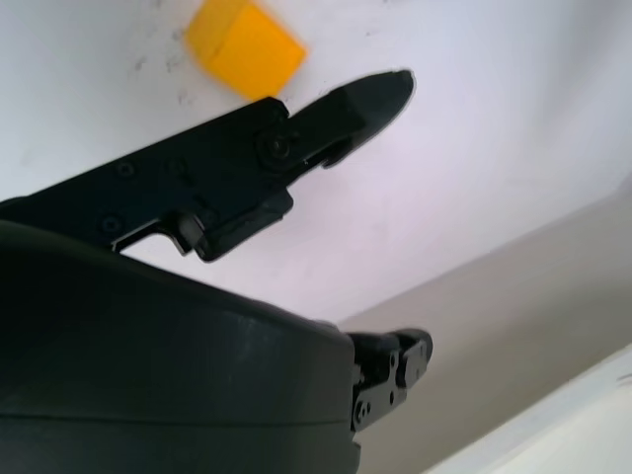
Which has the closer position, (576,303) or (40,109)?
(40,109)

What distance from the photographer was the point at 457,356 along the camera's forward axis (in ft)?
2.654

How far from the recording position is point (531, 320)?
855 mm

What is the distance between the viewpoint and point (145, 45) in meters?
0.241

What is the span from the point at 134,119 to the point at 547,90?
1.499 feet

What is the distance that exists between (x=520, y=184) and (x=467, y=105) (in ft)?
0.824

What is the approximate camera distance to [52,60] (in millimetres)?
226

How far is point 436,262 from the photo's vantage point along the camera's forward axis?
2.238ft

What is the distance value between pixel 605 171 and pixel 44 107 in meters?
0.857

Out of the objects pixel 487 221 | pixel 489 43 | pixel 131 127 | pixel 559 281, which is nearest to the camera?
pixel 131 127

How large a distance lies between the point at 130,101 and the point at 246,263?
22.7 cm

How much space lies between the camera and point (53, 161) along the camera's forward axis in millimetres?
269

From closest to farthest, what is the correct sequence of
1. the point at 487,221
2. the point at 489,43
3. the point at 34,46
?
the point at 34,46 → the point at 489,43 → the point at 487,221

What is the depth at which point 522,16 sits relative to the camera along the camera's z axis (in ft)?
1.191

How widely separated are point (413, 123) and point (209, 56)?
0.240 meters

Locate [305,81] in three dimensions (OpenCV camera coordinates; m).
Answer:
(-0.015, -0.124, 0.307)

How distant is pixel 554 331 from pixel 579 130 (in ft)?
1.545

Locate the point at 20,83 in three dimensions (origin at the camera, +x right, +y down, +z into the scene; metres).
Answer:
(-0.180, -0.091, 0.227)

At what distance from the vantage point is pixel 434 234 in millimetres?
598

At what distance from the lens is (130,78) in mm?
251

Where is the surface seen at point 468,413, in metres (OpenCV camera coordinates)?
(0.279, 0.339, 0.745)

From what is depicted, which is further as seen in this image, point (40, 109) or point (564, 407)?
point (564, 407)

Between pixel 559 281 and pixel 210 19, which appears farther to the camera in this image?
pixel 559 281
